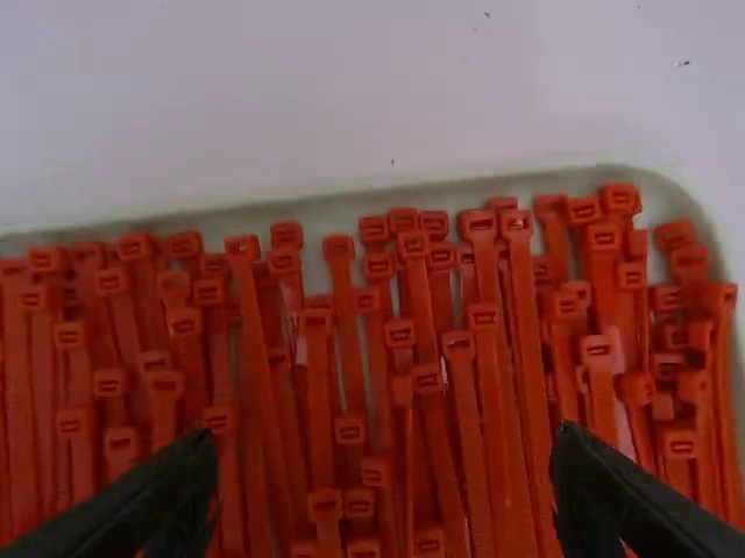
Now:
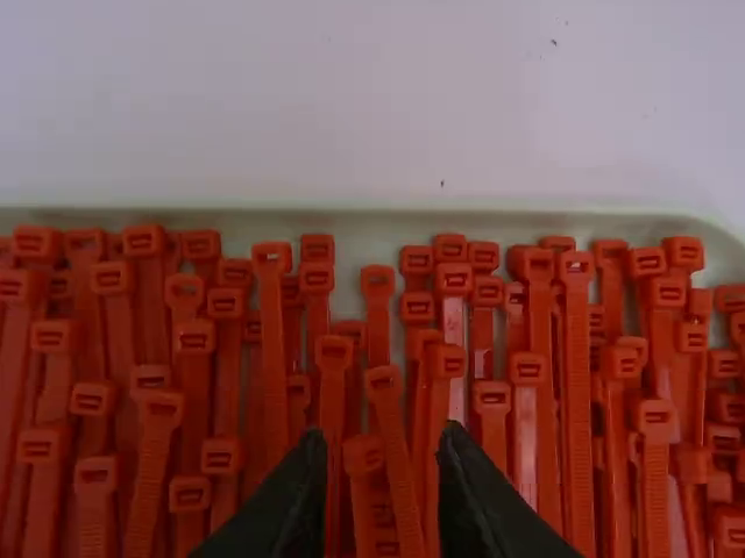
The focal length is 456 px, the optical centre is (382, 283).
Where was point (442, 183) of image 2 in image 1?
[393, 161]
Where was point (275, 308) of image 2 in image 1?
[250, 291]
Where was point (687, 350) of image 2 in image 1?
[626, 288]
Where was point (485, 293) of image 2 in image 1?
[438, 258]
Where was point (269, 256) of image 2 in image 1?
[241, 247]
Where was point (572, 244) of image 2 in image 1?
[514, 203]
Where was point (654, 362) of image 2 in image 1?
[597, 301]
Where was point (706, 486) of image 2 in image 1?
[650, 407]
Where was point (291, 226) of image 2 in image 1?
[259, 218]
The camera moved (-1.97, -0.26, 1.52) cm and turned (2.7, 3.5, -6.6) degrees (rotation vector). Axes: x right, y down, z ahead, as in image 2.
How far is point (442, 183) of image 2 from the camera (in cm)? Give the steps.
Match in image 1: (393, 161)
Lens distortion: small
With the camera's turn undone = (393, 161) rotated by (-2.7, -3.5, 6.6) degrees = (378, 184)
Disparity in x = 378 − 442 = -64 px
Pixels from centre = 378 − 382 = -4 px
Depth = (focal length × move right − pixels from centre × move ahead) / disparity = (456 × (-1.97) − (-4) × 1.52) / (-64) = (-898.32 − (-6.08)) / (-64) = -892.24 / (-64) = 13.9 cm
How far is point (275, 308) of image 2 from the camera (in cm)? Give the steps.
Match in image 1: (250, 291)
Lens distortion: small
With the camera's turn undone = (250, 291) rotated by (-2.7, -3.5, 6.6) degrees = (218, 296)
Disparity in x = 218 − 275 = -57 px
Pixels from centre = 218 − 382 = -164 px
Depth = (focal length × move right − pixels from centre × move ahead) / disparity = (456 × (-1.97) − (-164) × 1.52) / (-57) = (-898.32 − (-249.28)) / (-57) = -649.04 / (-57) = 11.4 cm
